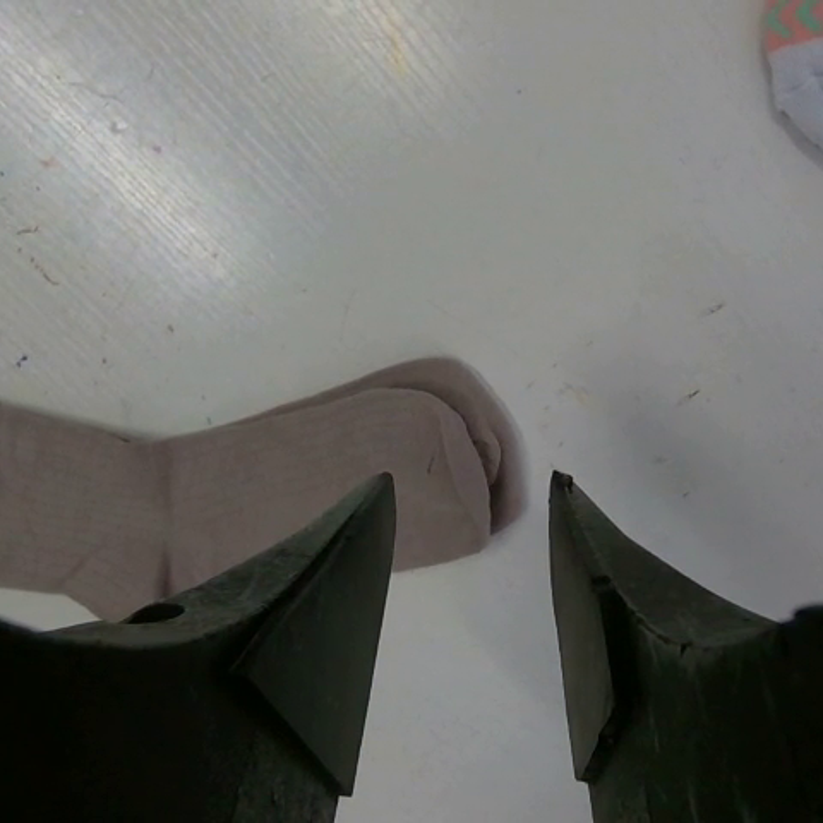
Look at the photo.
do the fingertips undershoot the grey-brown ribbed fabric sock when the gripper goes 30 mm forward? (yes/no)
Yes
If we moved the grey-brown ribbed fabric sock instead of the camera, which way sideways would it need to go to be horizontally centred in the photo?
Right
